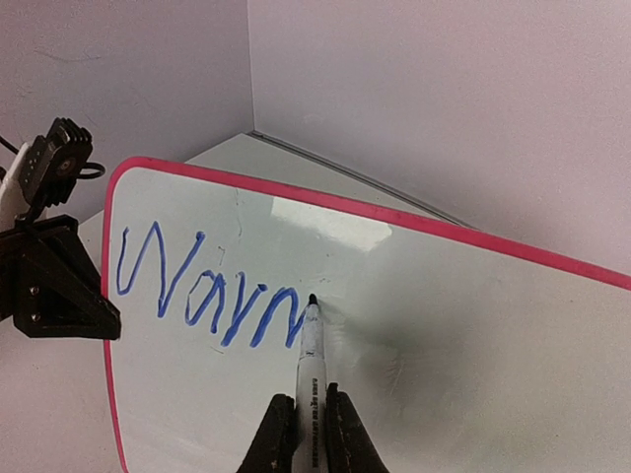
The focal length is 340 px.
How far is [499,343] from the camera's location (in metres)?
0.121

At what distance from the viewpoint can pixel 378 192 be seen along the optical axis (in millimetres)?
561

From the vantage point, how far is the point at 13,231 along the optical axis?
166 millimetres

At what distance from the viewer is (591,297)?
10.6 cm

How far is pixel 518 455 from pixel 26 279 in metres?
0.294

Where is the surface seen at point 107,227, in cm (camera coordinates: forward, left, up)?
(17.3, 11.5, 0.5)

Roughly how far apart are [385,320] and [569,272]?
80 mm

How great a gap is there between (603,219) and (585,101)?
0.566 ft

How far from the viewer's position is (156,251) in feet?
0.540

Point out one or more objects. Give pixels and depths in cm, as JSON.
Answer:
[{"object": "white marker", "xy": [313, 356], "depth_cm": 11.0}]

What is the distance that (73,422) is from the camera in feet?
0.878

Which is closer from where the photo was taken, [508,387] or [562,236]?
[508,387]

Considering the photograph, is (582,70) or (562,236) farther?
(562,236)

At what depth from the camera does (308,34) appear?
1.772ft

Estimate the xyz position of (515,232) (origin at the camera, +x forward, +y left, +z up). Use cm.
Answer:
(47.9, -33.4, 0.7)

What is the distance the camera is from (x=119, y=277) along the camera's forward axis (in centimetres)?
17.6

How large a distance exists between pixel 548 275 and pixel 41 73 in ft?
1.983
